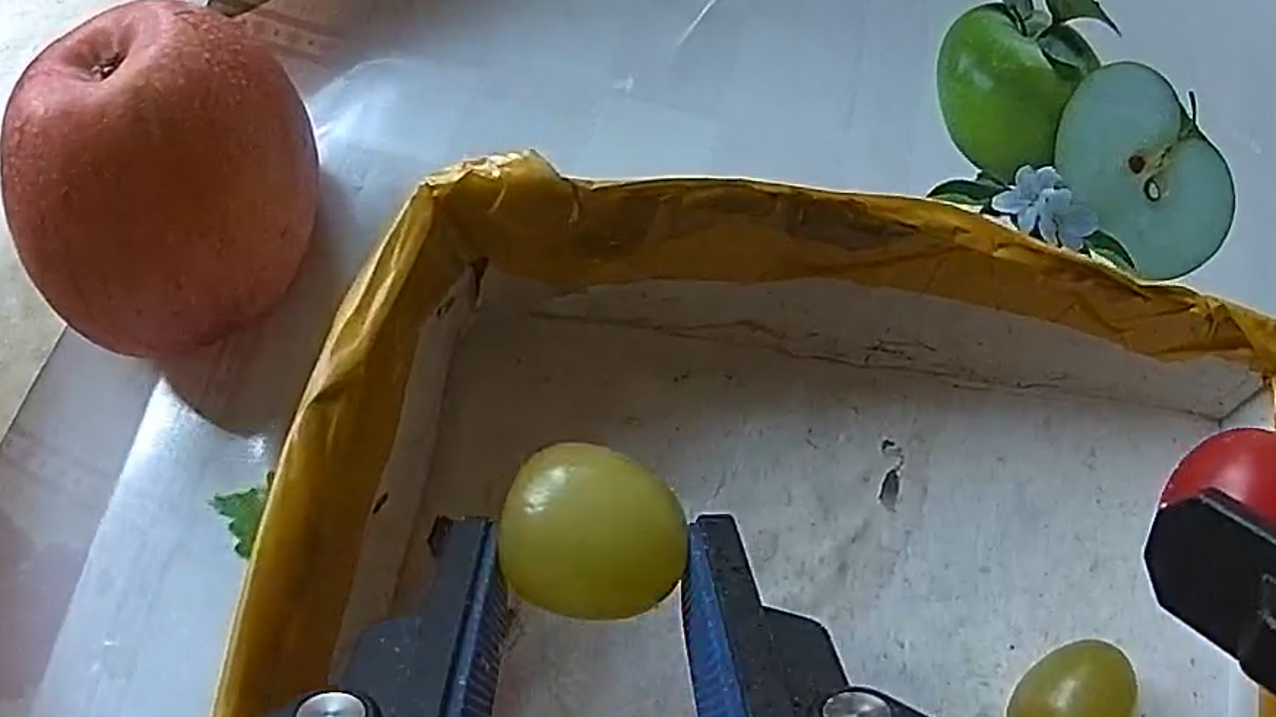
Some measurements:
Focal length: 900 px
What's the green grape at pixel (x=589, y=536)'s width? Give it in centimetres.
It measures about 2.4cm.

camera to the apple at pixel (x=160, y=146) distance pls
Give it in centimetres.
It's 14.6cm away.

How far from the apple at pixel (x=160, y=146) is the green grape at pixel (x=589, y=536)? Give it in centimetres.
The distance is about 10.2cm.

